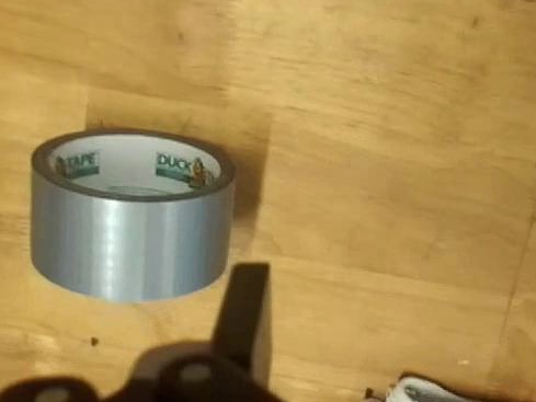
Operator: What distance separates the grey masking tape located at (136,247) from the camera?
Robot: 0.34 metres
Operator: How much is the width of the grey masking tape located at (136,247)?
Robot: 0.09 metres
